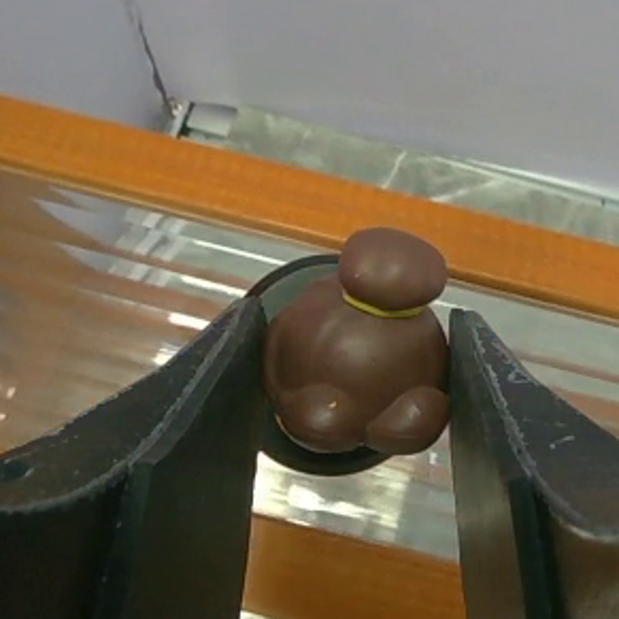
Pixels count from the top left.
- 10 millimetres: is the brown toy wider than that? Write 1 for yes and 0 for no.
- 1
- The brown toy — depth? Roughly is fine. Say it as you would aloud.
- One hundred twenty millimetres.
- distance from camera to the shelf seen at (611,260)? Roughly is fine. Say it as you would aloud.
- Two hundred fifteen millimetres.
